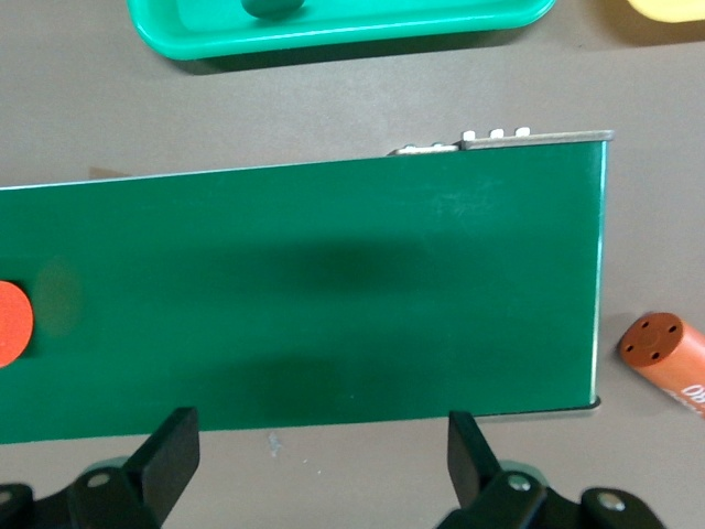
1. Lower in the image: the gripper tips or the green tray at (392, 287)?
the gripper tips
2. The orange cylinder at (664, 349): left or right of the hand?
right
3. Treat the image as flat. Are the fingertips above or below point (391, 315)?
below
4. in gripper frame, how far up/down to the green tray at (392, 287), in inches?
up 1.6 in
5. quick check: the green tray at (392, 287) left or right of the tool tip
right
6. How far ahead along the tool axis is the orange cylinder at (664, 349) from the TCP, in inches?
4.3 in
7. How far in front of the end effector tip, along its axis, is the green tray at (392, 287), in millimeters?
73 mm
